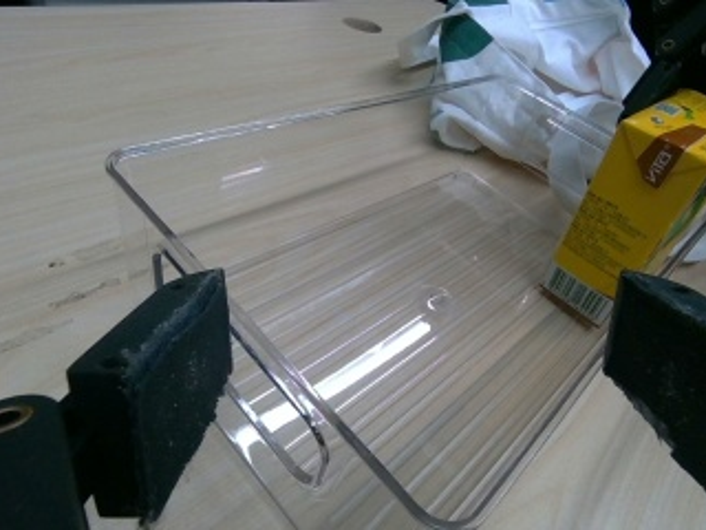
Which would the camera see as farther away: the barcode at pixel (x=581, y=294) or the surface at (x=601, y=202)? The barcode at pixel (x=581, y=294)
Which is closest to the camera between the surface at (x=118, y=486) and the surface at (x=58, y=288)? The surface at (x=118, y=486)
Estimate the distance from the camera to the surface at (x=418, y=118). 41.6 cm
Out of the surface at (x=204, y=305) and the surface at (x=636, y=484), which one is the farther away? The surface at (x=636, y=484)
what is distance of the surface at (x=629, y=54) to the camera 41.0 cm
